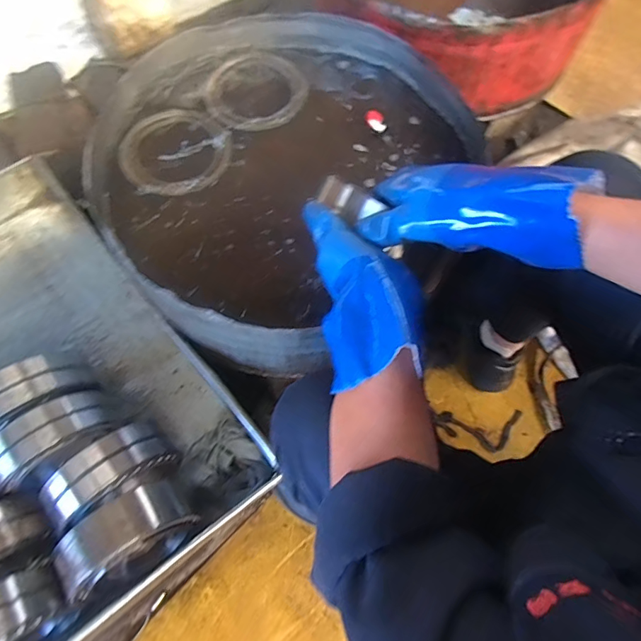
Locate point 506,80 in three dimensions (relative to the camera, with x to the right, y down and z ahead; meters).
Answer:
(0.332, -0.428, 0.808)

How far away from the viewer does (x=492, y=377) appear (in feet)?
2.900

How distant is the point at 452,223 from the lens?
38.2cm

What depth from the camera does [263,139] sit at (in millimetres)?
697

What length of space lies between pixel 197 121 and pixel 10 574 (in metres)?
0.678

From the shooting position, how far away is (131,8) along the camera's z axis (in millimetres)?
1101

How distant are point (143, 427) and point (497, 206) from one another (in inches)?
20.43

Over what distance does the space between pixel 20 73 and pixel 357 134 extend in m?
0.929

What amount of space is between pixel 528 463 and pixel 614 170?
1.034 feet

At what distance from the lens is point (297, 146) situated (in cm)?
69.3

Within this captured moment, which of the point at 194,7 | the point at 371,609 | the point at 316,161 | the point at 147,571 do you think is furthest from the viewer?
the point at 194,7

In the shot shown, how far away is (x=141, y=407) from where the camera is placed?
2.419 ft

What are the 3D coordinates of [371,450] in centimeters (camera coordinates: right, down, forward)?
(3.7, 9.4, 33.0)

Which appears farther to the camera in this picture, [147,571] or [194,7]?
[194,7]

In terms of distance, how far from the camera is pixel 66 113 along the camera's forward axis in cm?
106.6

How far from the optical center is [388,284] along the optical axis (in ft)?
1.265

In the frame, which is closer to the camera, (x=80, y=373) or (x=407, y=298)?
(x=407, y=298)

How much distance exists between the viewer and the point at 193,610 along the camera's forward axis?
73.0 cm

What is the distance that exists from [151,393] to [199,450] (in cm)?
12.6

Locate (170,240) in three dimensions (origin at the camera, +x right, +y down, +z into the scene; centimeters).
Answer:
(-21.2, -11.3, 64.1)

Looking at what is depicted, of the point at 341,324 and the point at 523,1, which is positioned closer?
the point at 341,324

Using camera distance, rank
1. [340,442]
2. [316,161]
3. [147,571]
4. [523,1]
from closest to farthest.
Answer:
[340,442] < [147,571] < [316,161] < [523,1]

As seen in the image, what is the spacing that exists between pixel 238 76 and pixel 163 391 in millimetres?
548
